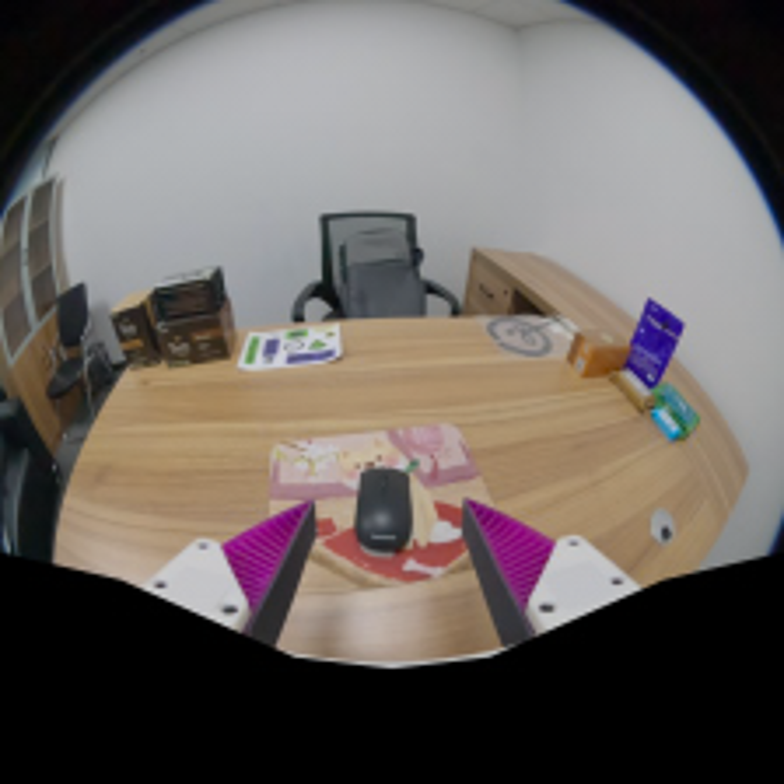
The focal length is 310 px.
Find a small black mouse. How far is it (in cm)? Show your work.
Location: (383, 519)
Endpoints: (358, 512), (411, 512)
Size in the image = 411 − 358 = 53 px
Actual size ≈ 5.3 cm
Depth = focal length × actual size ÷ size in the image = 310 × 5.3 ÷ 53 = 31.0 cm
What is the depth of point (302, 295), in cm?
107.3
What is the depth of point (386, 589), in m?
0.255
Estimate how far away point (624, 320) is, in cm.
87.4
